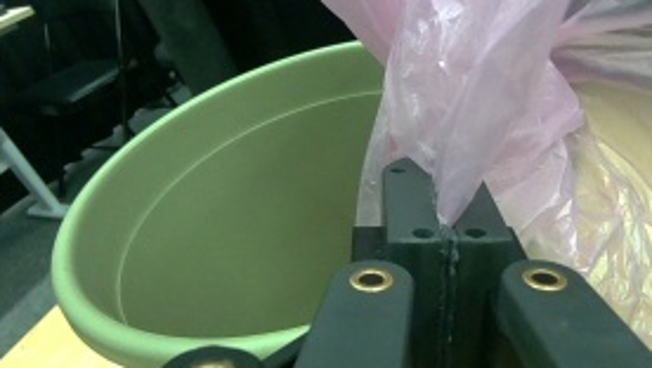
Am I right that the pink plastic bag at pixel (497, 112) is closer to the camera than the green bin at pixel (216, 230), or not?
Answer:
Yes.
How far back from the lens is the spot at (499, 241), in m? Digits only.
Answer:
0.08
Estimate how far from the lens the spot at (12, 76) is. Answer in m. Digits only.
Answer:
2.06
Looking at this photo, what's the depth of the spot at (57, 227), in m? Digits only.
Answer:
1.98
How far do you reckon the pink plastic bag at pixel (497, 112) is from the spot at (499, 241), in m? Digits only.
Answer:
0.04
